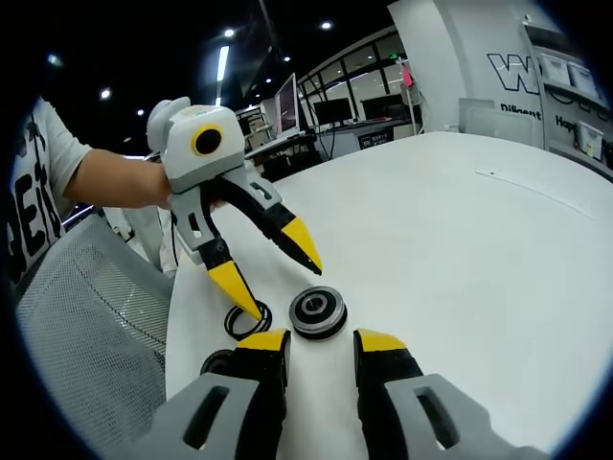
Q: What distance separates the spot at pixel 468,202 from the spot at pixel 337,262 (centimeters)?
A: Around 20.9 cm.
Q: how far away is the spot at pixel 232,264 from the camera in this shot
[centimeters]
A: Around 14.0 cm.
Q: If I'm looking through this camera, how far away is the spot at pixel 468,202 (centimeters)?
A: Around 22.6 cm.
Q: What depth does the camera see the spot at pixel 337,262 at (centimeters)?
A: Around 20.7 cm.
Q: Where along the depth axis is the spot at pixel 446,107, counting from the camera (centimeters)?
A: Around 145.7 cm.
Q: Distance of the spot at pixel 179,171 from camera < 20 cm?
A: Yes.
